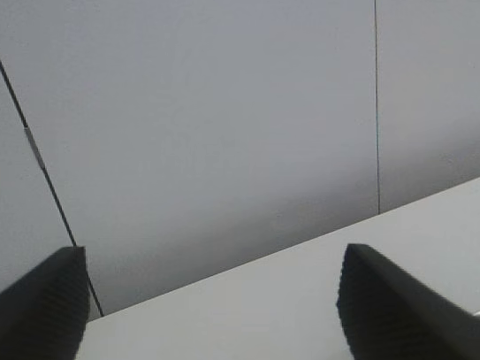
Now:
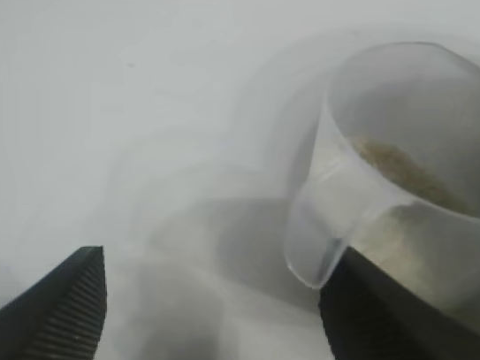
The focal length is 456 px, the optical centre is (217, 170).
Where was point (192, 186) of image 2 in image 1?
out of view
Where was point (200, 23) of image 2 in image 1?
[251, 348]
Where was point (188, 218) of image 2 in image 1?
out of view
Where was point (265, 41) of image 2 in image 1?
out of view
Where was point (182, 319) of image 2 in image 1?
out of view
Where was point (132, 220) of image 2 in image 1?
out of view
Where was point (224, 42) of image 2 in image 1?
out of view
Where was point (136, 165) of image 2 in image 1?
out of view
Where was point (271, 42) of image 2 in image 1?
out of view
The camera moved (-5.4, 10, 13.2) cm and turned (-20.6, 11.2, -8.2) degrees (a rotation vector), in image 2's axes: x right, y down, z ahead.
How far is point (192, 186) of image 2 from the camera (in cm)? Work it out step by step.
Match in image 1: out of view, so can't triangulate
Depth ≈ 21.7 cm
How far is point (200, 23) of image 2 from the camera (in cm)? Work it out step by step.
Match in image 1: (251, 348)
Lens distortion: small
Corrected for the turn = (251, 348) rotated by (20.6, -11.2, 8.2) degrees = (149, 173)
Parallax in y = 173 − 23 = 150 px
Pixels from centre = 173 − 170 = 3 px
Depth = (focal length × move down − pixels from centre × move ahead) ÷ parallax = (456 × 10 − 3 × 13.2) ÷ 150 = (4560 − 39.6) ÷ 150 = 4520.4 ÷ 150 = 30.1 cm
